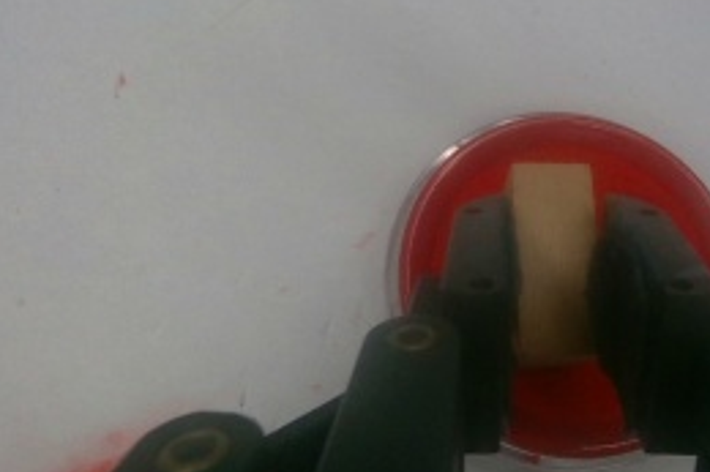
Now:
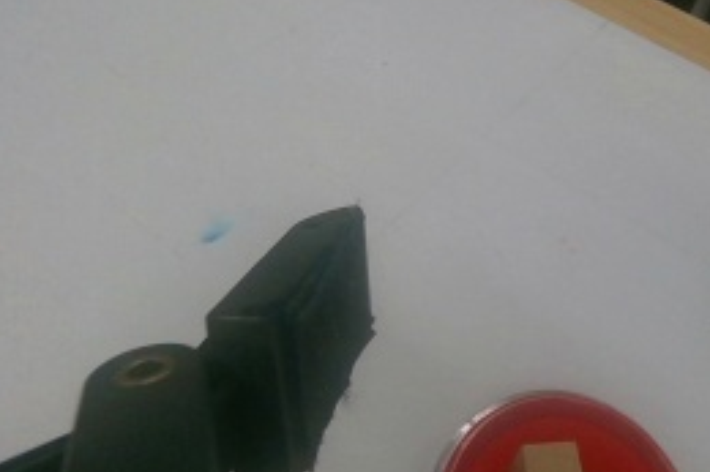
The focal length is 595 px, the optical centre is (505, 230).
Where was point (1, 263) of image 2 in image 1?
out of view
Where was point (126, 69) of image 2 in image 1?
out of view
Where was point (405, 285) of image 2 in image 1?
out of view
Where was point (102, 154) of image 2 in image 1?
out of view
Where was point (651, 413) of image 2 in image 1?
[700, 153]
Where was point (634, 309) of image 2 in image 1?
[696, 25]
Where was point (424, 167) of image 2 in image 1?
out of view
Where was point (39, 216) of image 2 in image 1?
out of view
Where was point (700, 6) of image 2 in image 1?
out of view
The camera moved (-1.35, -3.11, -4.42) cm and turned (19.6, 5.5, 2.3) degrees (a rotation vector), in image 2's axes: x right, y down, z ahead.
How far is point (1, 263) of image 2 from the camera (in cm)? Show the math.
Same point in image 1: out of view, so can't triangulate
Estimated depth ≈ 19.5 cm
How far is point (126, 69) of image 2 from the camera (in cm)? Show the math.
Same point in image 1: out of view, so can't triangulate
Estimated depth ≈ 26.3 cm
